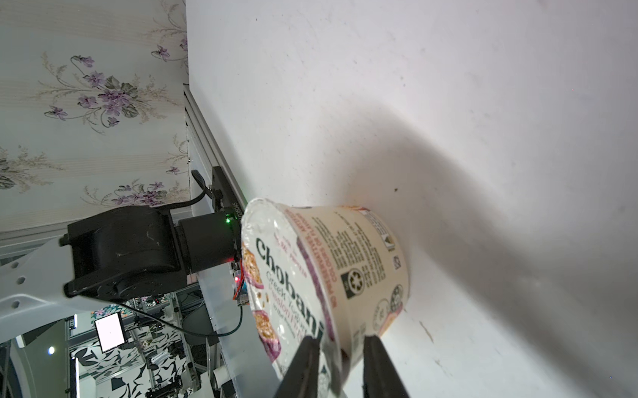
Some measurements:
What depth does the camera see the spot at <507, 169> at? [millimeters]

about 80mm

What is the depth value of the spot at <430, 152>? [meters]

about 0.10m

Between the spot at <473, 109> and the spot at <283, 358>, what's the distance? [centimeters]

about 13cm

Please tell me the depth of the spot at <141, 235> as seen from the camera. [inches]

about 10in

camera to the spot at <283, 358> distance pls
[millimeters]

about 122mm

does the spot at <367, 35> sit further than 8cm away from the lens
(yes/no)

yes

